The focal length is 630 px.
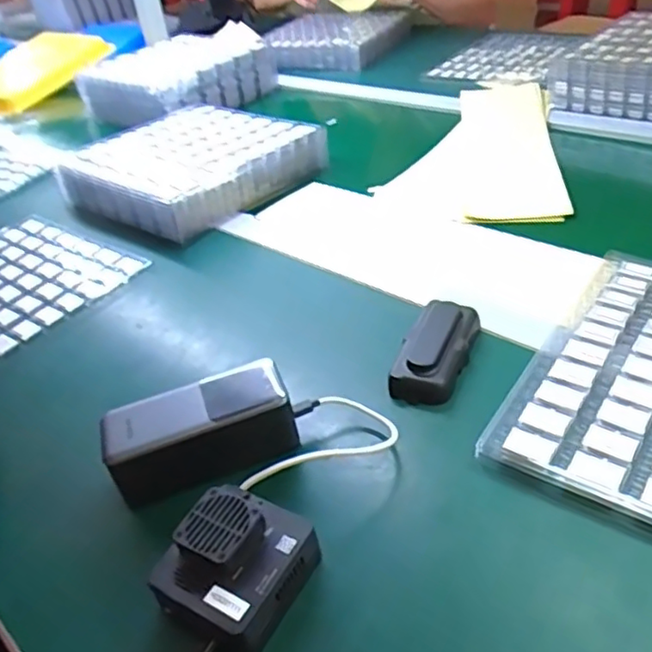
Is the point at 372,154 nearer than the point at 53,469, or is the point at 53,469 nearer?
the point at 53,469

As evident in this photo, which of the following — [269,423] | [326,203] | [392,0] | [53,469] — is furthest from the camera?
[392,0]

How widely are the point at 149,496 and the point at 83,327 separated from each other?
250 mm

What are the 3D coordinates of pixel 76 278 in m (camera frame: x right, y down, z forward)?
(-0.277, -0.053, 0.698)

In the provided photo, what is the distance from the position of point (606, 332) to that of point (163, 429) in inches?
13.28

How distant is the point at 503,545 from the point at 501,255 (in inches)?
15.50

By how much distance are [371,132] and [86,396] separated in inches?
40.05

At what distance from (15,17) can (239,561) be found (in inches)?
91.63

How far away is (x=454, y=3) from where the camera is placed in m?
1.349

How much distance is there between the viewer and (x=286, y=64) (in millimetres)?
1192

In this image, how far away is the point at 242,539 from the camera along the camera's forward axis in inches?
14.04

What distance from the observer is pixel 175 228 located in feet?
2.347

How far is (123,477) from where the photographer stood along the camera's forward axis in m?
0.425

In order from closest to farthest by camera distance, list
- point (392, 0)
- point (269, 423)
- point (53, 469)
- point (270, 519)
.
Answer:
point (270, 519)
point (269, 423)
point (53, 469)
point (392, 0)

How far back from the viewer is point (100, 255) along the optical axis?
0.722 metres

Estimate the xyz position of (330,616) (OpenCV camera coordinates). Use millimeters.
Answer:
(3, 164, 356)

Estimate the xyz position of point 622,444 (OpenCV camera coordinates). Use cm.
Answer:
(19.0, 7.6, 40.3)

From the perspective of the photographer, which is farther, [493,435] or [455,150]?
[455,150]

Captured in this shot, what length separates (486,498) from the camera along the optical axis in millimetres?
406

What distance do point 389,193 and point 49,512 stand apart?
1.634ft

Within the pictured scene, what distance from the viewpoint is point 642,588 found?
0.354 metres

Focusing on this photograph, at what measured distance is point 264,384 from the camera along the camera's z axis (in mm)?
444

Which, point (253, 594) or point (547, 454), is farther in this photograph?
point (547, 454)
